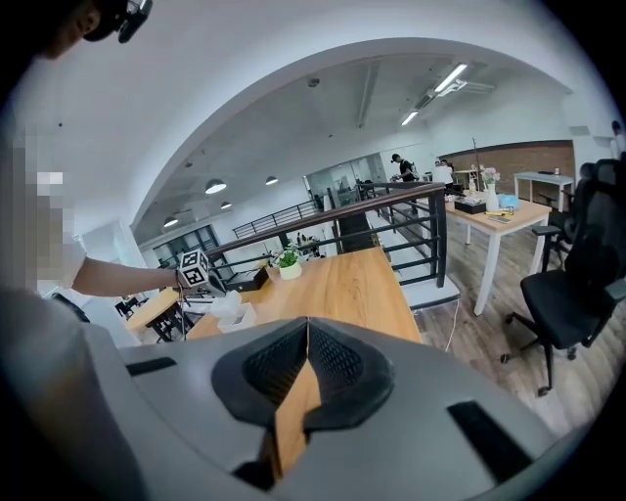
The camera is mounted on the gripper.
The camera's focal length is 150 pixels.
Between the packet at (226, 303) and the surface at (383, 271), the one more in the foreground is the packet at (226, 303).
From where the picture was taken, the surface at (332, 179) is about 6.311 metres away.
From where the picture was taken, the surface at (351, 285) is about 0.608 metres away.
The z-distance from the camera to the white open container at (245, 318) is 0.526 metres.
